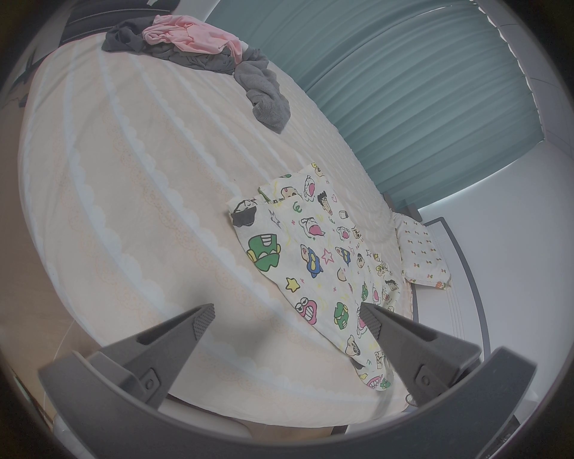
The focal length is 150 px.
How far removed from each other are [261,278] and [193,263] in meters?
0.080

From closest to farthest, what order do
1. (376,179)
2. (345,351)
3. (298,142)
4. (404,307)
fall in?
(345,351) → (298,142) → (404,307) → (376,179)

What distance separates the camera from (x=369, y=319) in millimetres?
82

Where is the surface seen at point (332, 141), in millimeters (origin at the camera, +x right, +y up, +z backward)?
(247, 469, -740)

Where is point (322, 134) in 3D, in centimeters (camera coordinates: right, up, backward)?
(17.3, 45.3, -65.9)

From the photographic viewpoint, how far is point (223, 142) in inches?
8.80

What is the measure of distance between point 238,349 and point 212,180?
0.201 metres

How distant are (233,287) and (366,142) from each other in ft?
5.394

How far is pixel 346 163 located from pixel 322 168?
15.27 inches

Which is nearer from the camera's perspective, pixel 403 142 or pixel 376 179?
pixel 403 142

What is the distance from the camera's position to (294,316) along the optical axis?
19.1 cm

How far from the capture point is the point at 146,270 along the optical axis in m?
0.105

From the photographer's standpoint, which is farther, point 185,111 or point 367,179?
point 367,179

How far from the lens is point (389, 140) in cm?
116.0

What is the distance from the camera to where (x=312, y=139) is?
1.713 ft

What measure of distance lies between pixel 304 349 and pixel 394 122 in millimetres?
1702

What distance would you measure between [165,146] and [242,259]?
0.176m

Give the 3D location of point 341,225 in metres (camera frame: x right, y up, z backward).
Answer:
(0.142, 0.010, -0.382)

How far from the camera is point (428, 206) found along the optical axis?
4.412ft

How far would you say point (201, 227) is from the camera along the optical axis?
0.510ft

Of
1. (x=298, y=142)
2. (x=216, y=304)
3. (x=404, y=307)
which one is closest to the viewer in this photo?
(x=216, y=304)

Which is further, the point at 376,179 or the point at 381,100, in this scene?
the point at 376,179

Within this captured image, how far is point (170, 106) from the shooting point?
17.3cm
